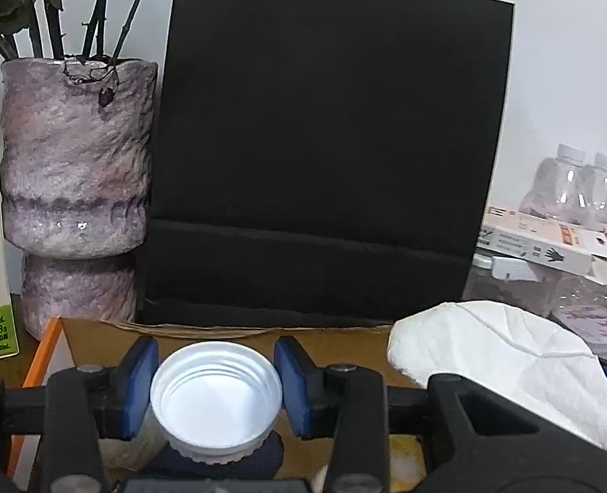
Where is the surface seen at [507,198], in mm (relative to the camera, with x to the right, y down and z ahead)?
(224, -49, 489)

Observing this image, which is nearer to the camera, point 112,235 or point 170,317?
point 112,235

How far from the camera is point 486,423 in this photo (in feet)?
0.296

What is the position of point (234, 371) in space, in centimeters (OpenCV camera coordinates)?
(-1.9, 3.5, 13.1)

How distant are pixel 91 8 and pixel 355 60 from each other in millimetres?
249

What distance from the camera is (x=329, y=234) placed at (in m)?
0.355

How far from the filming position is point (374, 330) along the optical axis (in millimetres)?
350

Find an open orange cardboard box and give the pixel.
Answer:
[40, 367]

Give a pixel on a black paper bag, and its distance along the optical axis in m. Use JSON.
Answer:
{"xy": [324, 161], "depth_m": 0.337}

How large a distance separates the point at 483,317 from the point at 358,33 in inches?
8.37

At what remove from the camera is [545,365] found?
181mm

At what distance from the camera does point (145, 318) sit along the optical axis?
0.357 meters

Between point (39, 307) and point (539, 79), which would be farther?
point (539, 79)

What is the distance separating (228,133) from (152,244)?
3.90 inches

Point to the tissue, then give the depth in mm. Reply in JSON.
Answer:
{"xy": [504, 374], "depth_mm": 179}

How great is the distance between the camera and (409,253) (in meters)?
0.362

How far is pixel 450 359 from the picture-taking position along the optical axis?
0.178 meters

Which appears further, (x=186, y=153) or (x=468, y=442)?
(x=186, y=153)

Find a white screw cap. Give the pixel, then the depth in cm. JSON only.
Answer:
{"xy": [215, 404], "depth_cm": 12.4}

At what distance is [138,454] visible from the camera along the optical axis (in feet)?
0.756

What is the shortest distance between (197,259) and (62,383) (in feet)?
0.866
